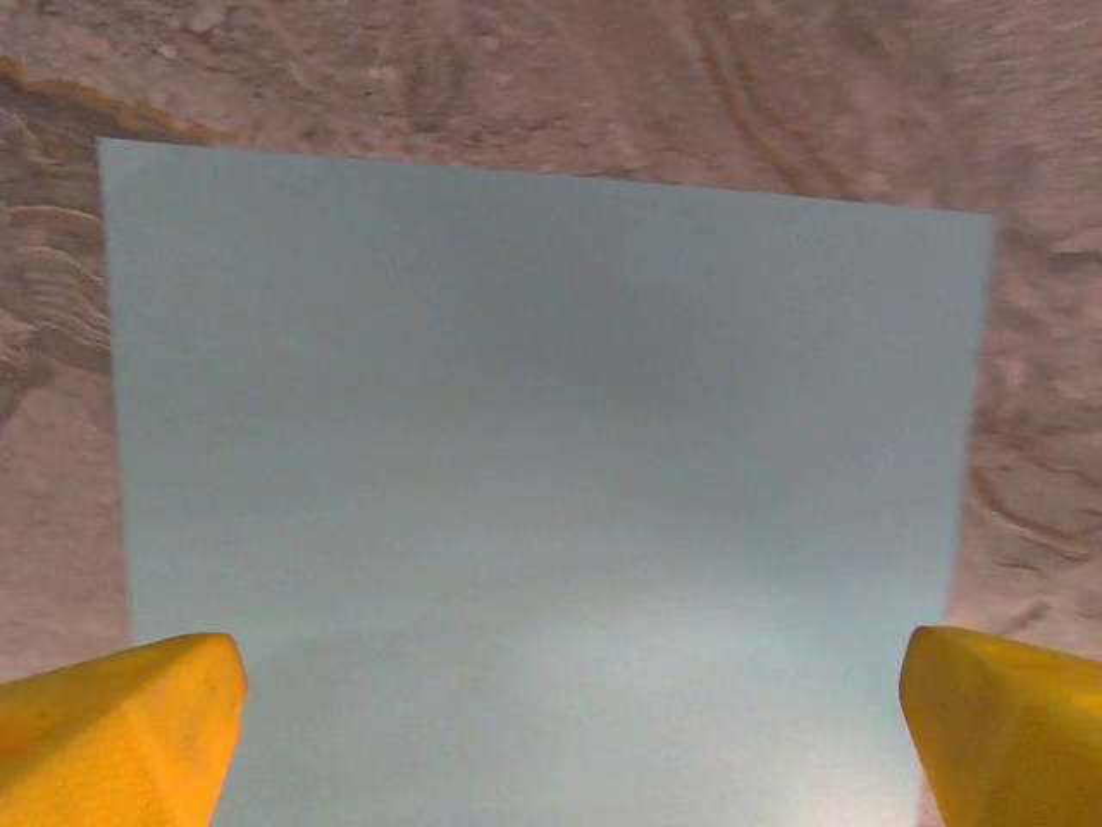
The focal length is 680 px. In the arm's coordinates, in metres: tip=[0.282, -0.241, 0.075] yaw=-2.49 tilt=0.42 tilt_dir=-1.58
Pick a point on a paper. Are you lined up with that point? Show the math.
Paper: pixel (553, 481)
Spot straight below the gripper: (497, 543)
Offset right in the image: about 0.013 m
Offset up in the image: about 0.014 m
Image right, in the arm's axes = (cos(yaw), sin(yaw)) = (cos(-2.49), sin(-2.49)) = (-0.795, -0.606)
Image up, in the arm's axes = (-sin(yaw), cos(yaw)) = (0.606, -0.795)
Move = offset right * image right + offset up * image up = 0.013 * (-0.795, -0.606) + 0.014 * (0.606, -0.795) = (-0.002, -0.019) m
New position = tip + move = (0.282, -0.241) + (-0.002, -0.019) = (0.280, -0.260) m
Length of the move = sqrt((-0.002)^2 + (-0.019)^2) = 0.019 m
Lined up (within 0.02 m)? 0.019 < 0.02, so yes
